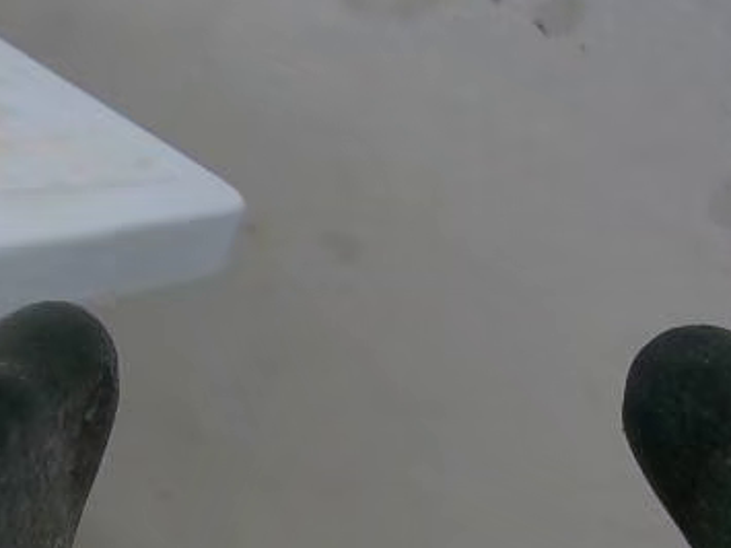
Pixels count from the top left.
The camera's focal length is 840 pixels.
Input: Can you tell me whether point (697, 373) or point (427, 423) is closer to the camera?
Output: point (697, 373)
Input: How far into the scene is point (406, 365), counting from the camera, in millimetres? Number only.
Output: 551
Input: Estimate how far from the lens point (725, 353) is. Give it in millimetres. Number only.
Output: 92
Input: What's the range from the camera to point (519, 332), in millimetres? Number only.
Output: 512
